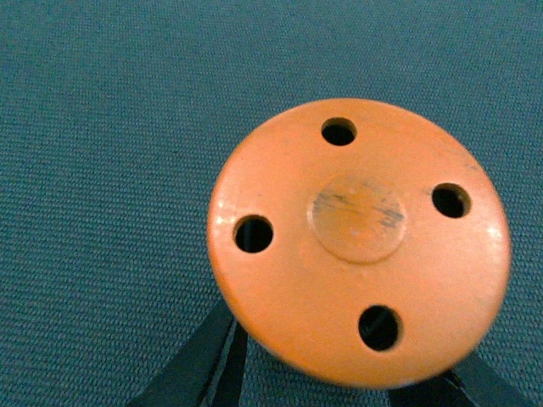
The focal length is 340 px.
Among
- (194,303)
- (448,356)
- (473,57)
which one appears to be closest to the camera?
(448,356)

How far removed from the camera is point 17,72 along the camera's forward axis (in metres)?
0.17

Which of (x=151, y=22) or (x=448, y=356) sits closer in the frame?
(x=448, y=356)

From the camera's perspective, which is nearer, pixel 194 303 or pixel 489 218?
pixel 489 218

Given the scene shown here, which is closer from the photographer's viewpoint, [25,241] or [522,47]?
[25,241]

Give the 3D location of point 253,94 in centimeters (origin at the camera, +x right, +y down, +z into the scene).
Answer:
(-1.2, -5.6, 16.3)

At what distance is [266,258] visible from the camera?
0.06 m

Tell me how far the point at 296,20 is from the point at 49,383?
197mm

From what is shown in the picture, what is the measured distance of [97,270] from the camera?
0.13 metres

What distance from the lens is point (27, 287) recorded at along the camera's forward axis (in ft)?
0.41

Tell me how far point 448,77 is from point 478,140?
0.127 feet

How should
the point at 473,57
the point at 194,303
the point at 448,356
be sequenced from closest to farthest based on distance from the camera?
1. the point at 448,356
2. the point at 194,303
3. the point at 473,57

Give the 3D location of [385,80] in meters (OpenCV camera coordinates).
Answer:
(0.053, -0.065, 0.167)

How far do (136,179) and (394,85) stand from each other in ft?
0.42

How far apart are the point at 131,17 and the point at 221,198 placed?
0.18 meters

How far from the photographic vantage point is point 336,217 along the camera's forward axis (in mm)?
63

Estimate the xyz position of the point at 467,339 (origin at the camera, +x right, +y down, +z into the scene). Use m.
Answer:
(0.034, 0.023, 0.060)

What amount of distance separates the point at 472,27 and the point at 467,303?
0.609 feet

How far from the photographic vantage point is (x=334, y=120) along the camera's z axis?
0.231 ft

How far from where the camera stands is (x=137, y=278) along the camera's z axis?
127mm

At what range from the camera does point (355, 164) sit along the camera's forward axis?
66 mm

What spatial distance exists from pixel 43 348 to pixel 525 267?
177mm

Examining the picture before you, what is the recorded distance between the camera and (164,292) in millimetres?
125
